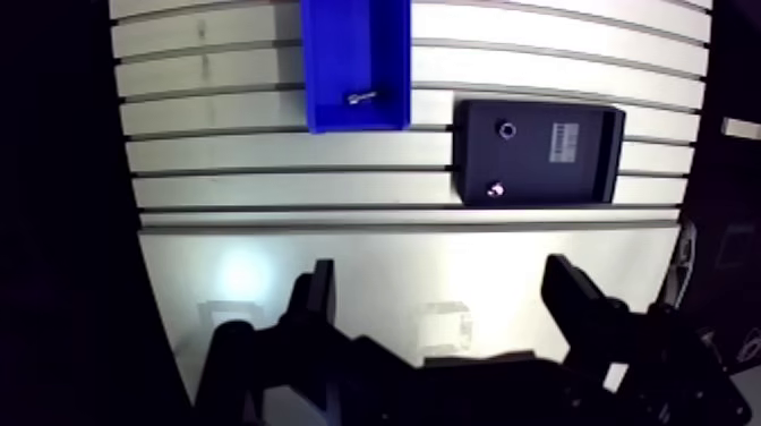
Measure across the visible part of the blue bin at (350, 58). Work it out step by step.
True size ≈ 10.1 cm
Edges: (304, 66), (410, 66)
Apparent size = 410 - 304 = 106 px
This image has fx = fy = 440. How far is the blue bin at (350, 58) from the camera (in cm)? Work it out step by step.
Distance = focal length · true size / apparent size = 440 · 10.1 / 106 = 41.9 cm
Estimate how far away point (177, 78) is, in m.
0.46
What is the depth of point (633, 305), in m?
0.60
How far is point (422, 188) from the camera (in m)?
0.53
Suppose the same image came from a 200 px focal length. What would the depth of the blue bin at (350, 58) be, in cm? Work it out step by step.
Distance = focal length · true size / apparent size = 200 · 10.1 / 106 = 19.1 cm
